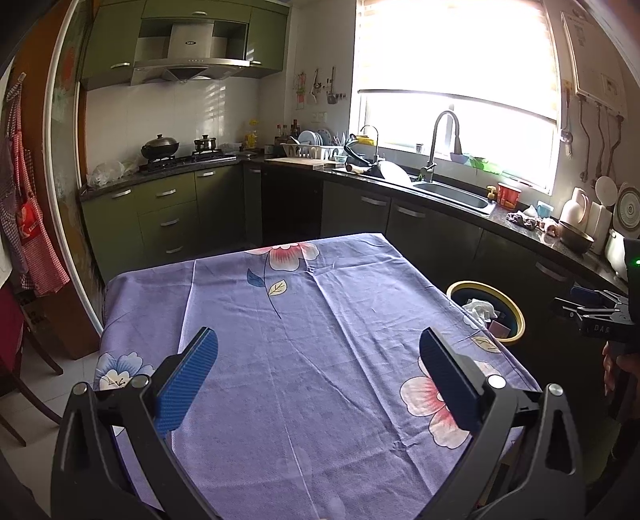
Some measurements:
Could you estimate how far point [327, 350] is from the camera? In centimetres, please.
approx. 32.9 centimetres
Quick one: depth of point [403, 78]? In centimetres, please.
approx. 123.5 centimetres
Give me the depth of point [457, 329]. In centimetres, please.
approx. 36.5 centimetres
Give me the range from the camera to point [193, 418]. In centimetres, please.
approx. 21.3 centimetres
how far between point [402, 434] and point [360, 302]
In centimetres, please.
approx. 24.4 centimetres
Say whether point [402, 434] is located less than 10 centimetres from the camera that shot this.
no
